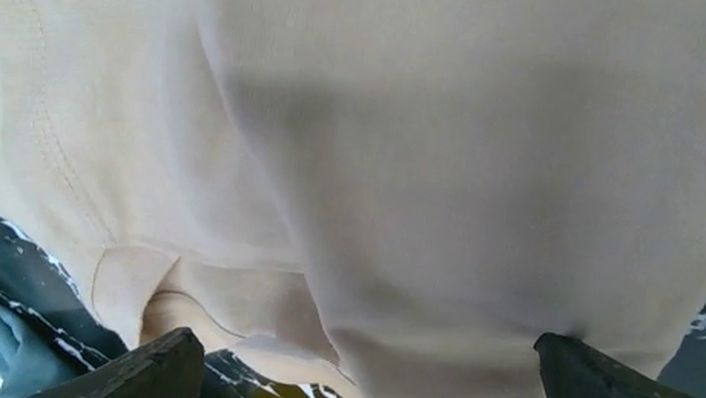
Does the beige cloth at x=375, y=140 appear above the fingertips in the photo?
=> yes
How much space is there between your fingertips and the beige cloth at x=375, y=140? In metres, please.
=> 0.052 metres
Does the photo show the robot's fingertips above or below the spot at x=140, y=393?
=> above
